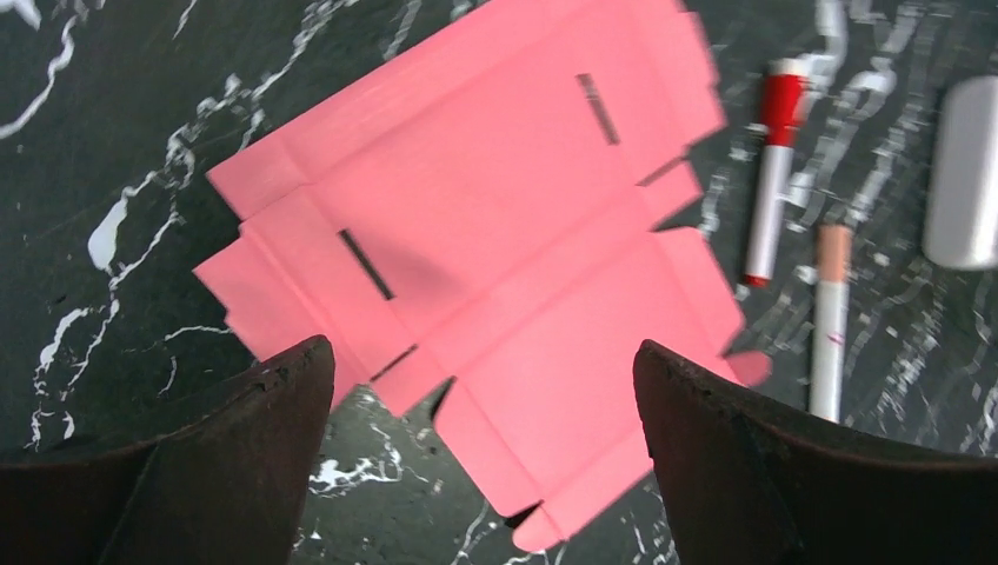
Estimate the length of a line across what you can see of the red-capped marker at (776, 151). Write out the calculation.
Actual size ≈ 11.2 cm
Opposite edges: (760, 286), (788, 59)
Size in pixels = √((788 − 760)² + (286 − 59)²) = 229 px
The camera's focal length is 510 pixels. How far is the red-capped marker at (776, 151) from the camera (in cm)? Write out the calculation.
Depth = focal length × actual size ÷ size in pixels = 510 × 11.2 ÷ 229 = 24.9 cm
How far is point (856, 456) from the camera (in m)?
0.064
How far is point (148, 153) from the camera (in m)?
0.182
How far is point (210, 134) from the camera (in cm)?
18.7
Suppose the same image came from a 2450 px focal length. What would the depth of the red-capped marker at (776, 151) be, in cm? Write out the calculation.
Depth = focal length × actual size ÷ size in pixels = 2450 × 11.2 ÷ 229 = 119.8 cm
